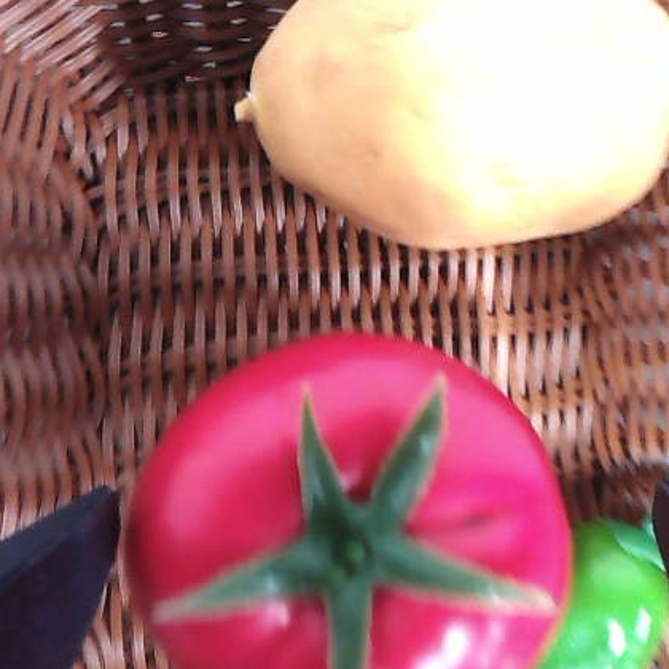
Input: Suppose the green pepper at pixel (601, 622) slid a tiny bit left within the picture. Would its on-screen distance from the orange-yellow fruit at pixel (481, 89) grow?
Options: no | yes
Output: no
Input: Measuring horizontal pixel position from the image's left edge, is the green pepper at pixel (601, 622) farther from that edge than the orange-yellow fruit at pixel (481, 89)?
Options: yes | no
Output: yes
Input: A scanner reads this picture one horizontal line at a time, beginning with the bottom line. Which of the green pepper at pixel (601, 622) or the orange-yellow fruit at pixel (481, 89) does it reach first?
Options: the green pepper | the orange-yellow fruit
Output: the green pepper
